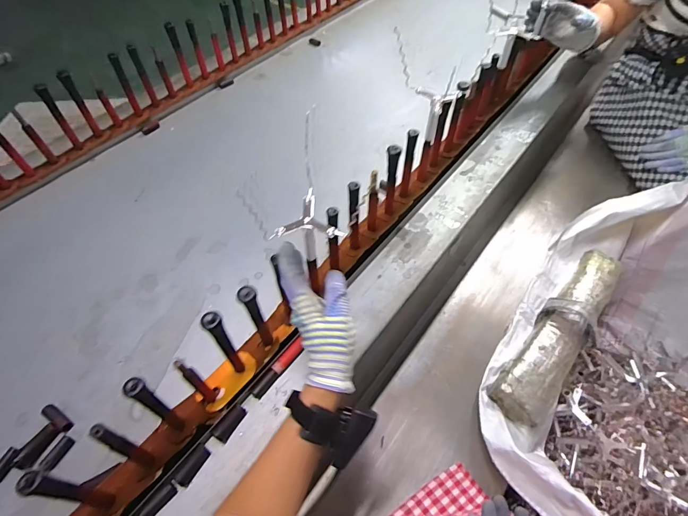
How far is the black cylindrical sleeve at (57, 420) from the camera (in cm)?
51.5
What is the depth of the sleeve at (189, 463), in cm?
48.0
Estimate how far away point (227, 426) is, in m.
0.501
